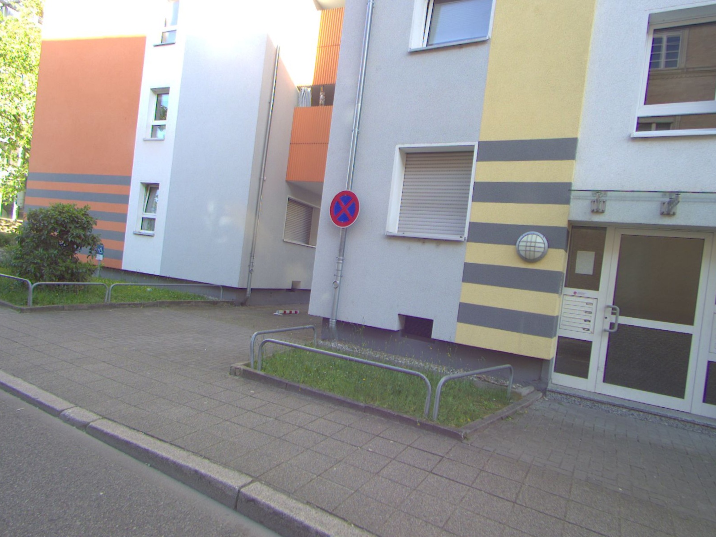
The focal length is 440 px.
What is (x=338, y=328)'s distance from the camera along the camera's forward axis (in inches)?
294

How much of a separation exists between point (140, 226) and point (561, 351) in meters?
12.4

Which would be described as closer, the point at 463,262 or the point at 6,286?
the point at 463,262

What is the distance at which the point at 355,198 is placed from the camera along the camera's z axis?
7.06 metres

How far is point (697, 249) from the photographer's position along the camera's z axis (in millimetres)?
6544

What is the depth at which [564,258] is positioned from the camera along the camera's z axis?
18.9ft

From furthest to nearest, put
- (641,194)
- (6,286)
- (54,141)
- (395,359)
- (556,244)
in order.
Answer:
(54,141), (6,286), (395,359), (556,244), (641,194)

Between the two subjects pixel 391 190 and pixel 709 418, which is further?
pixel 391 190

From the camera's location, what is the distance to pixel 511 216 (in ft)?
20.0

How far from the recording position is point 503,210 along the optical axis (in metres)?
6.13

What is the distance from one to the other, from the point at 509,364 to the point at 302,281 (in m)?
9.55

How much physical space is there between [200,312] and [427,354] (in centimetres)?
589

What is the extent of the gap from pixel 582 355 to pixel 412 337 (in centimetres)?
237

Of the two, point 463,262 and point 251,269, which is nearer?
point 463,262

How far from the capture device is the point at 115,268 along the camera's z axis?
13.8 metres

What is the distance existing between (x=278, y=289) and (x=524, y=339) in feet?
29.4

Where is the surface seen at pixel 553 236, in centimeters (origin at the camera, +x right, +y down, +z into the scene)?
(254, -40, 579)

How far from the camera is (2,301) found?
26.8 feet

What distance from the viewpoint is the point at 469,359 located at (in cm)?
637

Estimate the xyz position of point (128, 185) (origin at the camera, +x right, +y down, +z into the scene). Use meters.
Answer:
(-7.14, -2.47, 13.66)

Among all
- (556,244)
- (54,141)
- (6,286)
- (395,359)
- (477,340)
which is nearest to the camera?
(556,244)

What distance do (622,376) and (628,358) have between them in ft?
0.82

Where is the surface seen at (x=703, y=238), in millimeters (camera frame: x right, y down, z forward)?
(4165, -340, 5439)
